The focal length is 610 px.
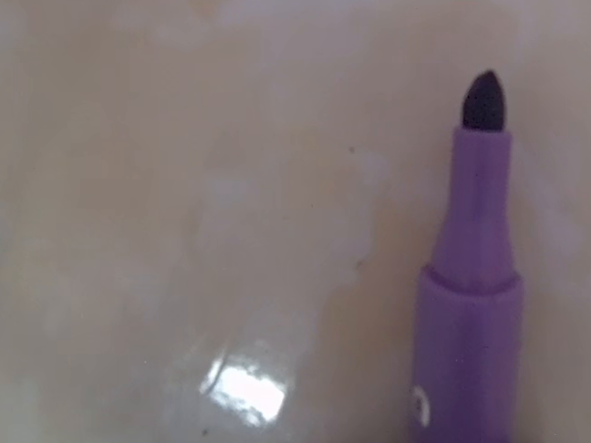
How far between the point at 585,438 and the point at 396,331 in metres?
0.03

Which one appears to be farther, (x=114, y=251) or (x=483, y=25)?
(x=114, y=251)

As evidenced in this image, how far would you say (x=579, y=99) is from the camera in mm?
80

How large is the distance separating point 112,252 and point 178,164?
1.7cm

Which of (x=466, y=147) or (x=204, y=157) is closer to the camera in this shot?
(x=466, y=147)

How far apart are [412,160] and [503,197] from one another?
16 mm

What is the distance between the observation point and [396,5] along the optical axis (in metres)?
0.08

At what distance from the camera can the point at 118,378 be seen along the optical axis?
0.11m

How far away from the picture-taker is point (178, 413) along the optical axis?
109 mm

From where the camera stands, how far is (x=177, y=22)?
9.3cm

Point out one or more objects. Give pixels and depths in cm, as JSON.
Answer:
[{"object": "uncapped purple pen", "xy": [464, 353], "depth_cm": 8.1}]

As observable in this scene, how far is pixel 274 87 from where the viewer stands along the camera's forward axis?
0.301 ft

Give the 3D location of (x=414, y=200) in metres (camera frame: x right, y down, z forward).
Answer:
(0.018, -0.003, 0.090)

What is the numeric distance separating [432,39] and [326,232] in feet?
0.10

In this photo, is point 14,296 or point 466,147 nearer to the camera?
point 466,147

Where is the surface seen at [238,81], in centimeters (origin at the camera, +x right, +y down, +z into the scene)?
(-0.8, -2.0, 9.3)

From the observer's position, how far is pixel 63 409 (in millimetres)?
114

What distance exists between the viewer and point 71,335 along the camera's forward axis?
110mm
